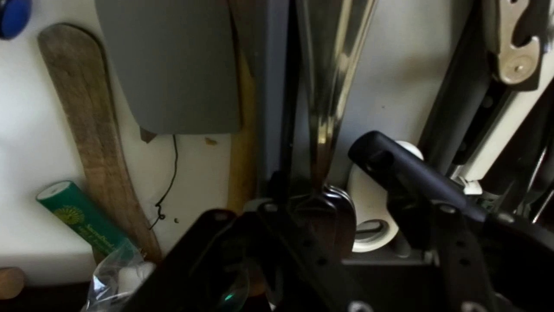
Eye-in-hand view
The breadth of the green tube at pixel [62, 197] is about 2.1 cm.
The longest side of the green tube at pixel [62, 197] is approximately 5.5 cm.
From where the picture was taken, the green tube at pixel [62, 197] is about 18.1 cm away.
